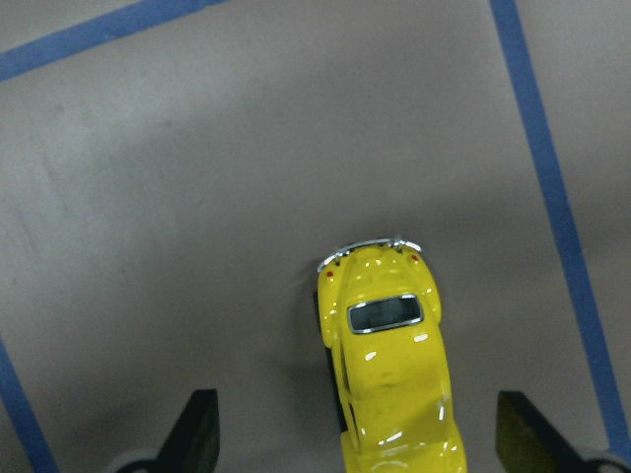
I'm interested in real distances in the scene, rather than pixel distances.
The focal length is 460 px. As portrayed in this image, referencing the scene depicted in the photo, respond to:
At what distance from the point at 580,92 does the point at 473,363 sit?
0.120 meters

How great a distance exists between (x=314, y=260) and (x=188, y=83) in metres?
0.085

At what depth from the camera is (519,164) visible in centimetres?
18.6

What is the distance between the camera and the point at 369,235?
0.613 ft

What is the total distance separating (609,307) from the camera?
0.640ft

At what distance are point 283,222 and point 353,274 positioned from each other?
37 millimetres

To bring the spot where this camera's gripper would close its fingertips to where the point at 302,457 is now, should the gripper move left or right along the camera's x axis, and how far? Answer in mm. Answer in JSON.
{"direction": "left", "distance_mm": 19}

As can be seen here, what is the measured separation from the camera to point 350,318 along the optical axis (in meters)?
0.164

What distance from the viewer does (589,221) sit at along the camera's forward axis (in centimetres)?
19.0

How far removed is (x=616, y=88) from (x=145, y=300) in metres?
0.210

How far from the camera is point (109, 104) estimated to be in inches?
6.96

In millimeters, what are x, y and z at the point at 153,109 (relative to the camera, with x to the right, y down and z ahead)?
(-65, -49, 178)

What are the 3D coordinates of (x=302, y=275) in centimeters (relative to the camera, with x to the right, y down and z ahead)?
(-0.7, 1.6, 18.8)

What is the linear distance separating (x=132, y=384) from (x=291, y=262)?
84 mm

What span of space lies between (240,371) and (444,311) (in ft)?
0.293

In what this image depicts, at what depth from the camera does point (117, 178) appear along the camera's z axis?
0.591 feet

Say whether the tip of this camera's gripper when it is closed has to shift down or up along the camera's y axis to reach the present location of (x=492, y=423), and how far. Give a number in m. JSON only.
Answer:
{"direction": "down", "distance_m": 0.024}

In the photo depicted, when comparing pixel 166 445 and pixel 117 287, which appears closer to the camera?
pixel 166 445

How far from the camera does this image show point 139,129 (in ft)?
0.585

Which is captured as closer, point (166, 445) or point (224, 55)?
point (166, 445)

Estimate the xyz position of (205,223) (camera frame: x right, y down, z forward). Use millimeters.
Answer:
(-46, -5, 184)

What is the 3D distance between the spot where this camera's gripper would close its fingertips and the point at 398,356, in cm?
2.3

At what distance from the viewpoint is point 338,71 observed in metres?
0.179

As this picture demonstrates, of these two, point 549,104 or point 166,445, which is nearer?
point 166,445

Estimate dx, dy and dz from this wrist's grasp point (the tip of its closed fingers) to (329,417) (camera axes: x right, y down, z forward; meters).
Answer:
(-0.008, 0.019, 0.035)
